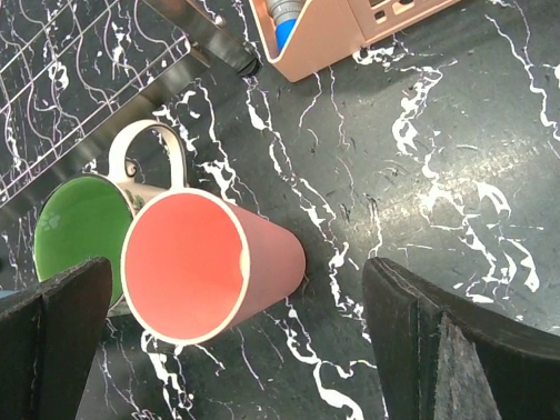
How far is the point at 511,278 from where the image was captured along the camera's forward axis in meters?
0.293

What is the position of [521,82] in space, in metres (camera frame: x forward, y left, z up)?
(0.303, -0.164, 0.086)

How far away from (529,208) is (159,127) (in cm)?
27.3

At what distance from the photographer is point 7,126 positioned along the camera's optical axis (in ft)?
1.668

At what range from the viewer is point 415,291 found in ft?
0.362

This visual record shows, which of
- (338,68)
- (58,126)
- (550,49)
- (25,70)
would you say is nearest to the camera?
(550,49)

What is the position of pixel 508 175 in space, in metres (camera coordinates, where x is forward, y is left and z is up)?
(0.300, -0.154, 0.024)

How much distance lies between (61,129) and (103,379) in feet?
0.885

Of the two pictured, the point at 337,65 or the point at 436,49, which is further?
the point at 337,65

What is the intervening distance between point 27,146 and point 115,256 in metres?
0.222

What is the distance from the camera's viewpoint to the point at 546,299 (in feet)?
0.934

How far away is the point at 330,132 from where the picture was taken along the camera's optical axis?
0.352m

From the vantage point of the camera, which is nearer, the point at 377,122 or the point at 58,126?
the point at 377,122

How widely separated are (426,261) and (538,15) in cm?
18.4

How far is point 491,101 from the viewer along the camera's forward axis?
12.16 inches

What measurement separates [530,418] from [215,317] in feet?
0.764

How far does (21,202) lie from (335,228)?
29.4cm

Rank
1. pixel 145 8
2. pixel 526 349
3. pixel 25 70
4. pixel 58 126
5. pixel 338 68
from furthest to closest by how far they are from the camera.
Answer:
pixel 25 70
pixel 58 126
pixel 145 8
pixel 338 68
pixel 526 349

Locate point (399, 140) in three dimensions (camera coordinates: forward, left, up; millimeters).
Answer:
(330, -89, 52)

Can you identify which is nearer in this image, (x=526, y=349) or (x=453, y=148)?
(x=526, y=349)

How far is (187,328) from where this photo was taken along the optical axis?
0.252 metres

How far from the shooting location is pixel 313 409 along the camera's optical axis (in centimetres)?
33.5

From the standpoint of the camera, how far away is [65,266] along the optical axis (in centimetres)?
33.0
